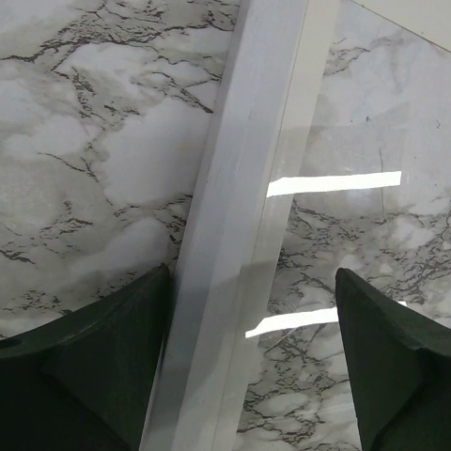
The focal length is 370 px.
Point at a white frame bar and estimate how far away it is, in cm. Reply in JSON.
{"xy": [281, 37], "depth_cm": 15.5}
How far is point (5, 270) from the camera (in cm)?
13.4
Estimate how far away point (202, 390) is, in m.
0.158
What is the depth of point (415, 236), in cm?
19.6
